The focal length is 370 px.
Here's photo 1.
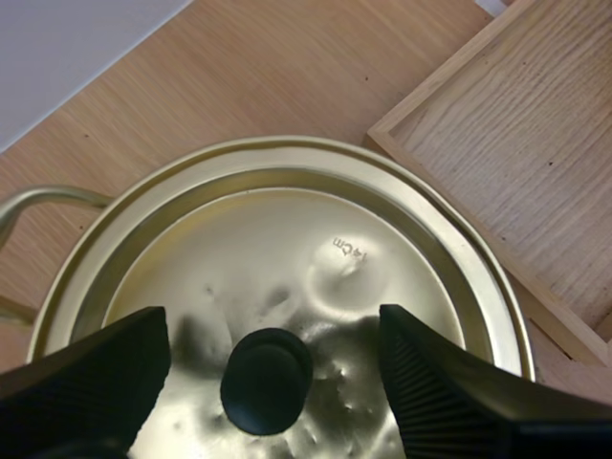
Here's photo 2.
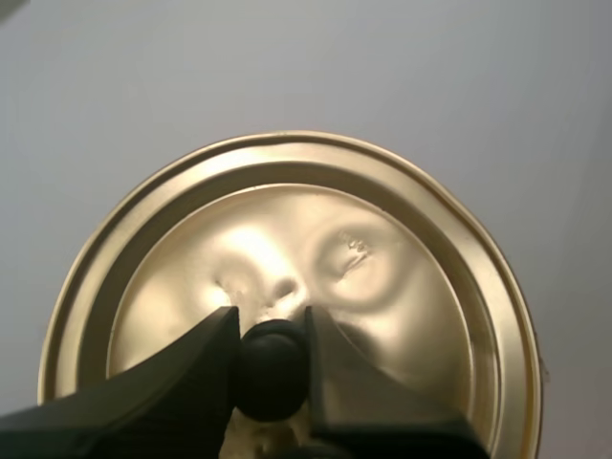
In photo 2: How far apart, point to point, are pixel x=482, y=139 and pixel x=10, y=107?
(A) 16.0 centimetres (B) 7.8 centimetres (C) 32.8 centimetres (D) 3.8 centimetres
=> (C)
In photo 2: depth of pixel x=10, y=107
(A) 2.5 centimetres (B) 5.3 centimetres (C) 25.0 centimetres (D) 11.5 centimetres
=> (C)
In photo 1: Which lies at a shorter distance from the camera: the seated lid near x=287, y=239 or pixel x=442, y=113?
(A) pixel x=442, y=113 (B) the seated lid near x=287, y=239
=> (B)
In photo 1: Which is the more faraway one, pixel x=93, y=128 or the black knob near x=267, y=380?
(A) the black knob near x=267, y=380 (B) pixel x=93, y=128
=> (B)
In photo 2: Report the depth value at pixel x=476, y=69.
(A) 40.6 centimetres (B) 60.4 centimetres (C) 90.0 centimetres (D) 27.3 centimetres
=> (D)
